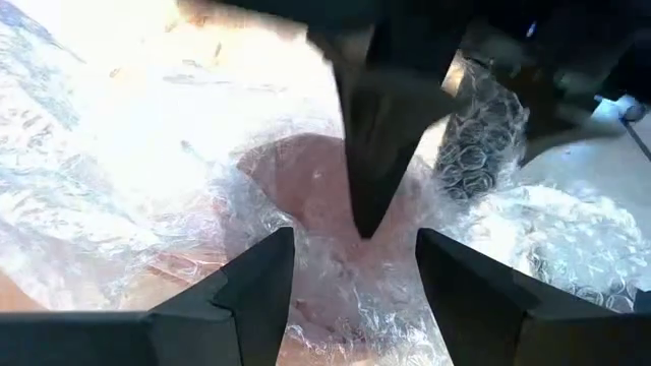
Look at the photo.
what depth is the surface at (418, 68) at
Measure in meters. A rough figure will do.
0.09 m.
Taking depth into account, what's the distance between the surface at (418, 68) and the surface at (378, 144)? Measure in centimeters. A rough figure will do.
3 cm.
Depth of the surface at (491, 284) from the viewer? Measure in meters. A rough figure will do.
0.07 m.
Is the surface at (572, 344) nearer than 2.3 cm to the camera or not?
No.
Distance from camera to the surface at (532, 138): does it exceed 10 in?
No.
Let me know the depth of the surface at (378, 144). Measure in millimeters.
111 mm.
